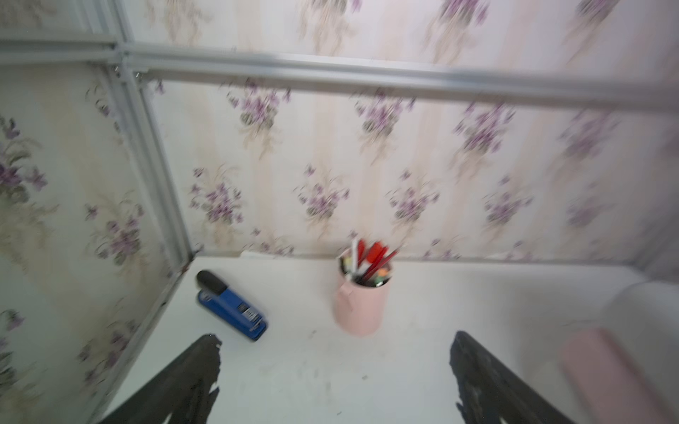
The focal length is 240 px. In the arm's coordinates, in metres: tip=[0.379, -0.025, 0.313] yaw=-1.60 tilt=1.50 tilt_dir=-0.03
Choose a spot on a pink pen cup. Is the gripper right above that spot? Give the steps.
Pink pen cup: at (358, 305)
Going straight down, the gripper lands: below the picture
Gap right in the picture ≈ 0.058 m
Gap up in the picture ≈ 0.198 m
Picture right, in the arm's axes = (cos(yaw), sin(yaw)) = (cos(-1.60), sin(-1.60)) = (-0.029, -1.000)
Picture up, in the arm's axes = (-sin(yaw), cos(yaw)) = (1.000, -0.029)
Move = gap right * picture right + gap up * picture up = 0.058 * (-0.029, -1.000) + 0.198 * (1.000, -0.029) = (0.196, -0.064) m
Goal = tip + move = (0.379, -0.025) + (0.196, -0.064) = (0.575, -0.089) m
Distance to move = sqrt(0.196^2 + (-0.064)^2) = 0.206 m
Lined up (within 0.02 m)? 0.206 >= 0.02, so no
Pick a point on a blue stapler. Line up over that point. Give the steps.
Blue stapler: at (232, 306)
Going straight down, the gripper lands: below the picture
Gap right in the picture ≈ -0.149 m
Gap up in the picture ≈ 0.209 m
Picture right, in the arm's axes = (cos(yaw), sin(yaw)) = (cos(-1.60), sin(-1.60)) = (-0.029, -1.000)
Picture up, in the arm's axes = (-sin(yaw), cos(yaw)) = (1.000, -0.029)
Move = gap right * picture right + gap up * picture up = -0.149 * (-0.029, -1.000) + 0.209 * (1.000, -0.029) = (0.213, 0.143) m
Goal = tip + move = (0.379, -0.025) + (0.213, 0.143) = (0.592, 0.118) m
Distance to move = sqrt(0.213^2 + 0.143^2) = 0.257 m
Lined up to begin with (within 0.02 m)? 0.257 >= 0.02, so no
